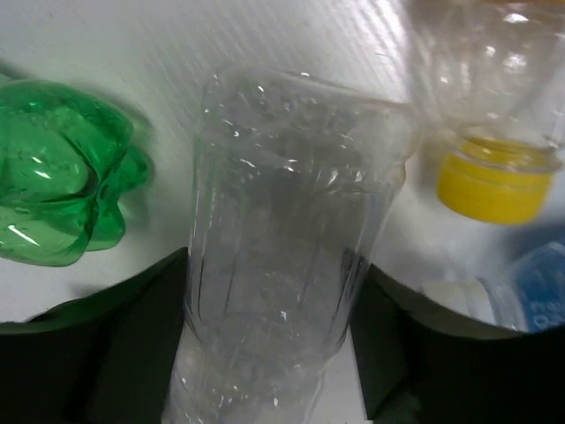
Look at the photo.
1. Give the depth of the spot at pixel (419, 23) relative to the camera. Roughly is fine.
Roughly 0.11 metres from the viewpoint.
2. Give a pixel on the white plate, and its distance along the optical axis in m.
I don't see any white plate in this image.
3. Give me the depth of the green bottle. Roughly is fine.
About 0.10 metres.
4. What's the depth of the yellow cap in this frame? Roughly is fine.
Roughly 0.10 metres.
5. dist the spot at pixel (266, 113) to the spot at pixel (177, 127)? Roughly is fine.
Around 0.04 metres.
